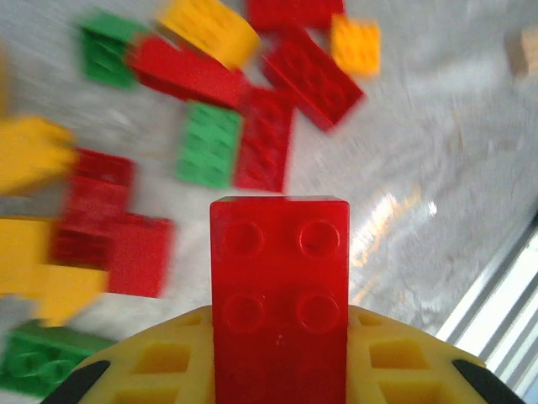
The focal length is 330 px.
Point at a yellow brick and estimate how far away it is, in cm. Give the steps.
Pixel: (356, 39)
Opposite edges: (355, 21), (355, 73)
Span in pixels = 73 − 21 = 52 px
Physical span ≈ 3.4 cm
Depth = focal length × physical span ÷ span in pixels = 330 × 3.4 ÷ 52 = 21.6 cm
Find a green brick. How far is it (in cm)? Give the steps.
Pixel: (212, 136)
Opposite edges: (201, 184), (218, 107)
Span in pixels = √((218 − 201)² + (184 − 107)²) = 79 px
Physical span ≈ 4.7 cm
Depth = focal length × physical span ÷ span in pixels = 330 × 4.7 ÷ 79 = 19.6 cm
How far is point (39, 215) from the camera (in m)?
0.202
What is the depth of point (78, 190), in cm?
18.8
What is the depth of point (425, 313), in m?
0.242
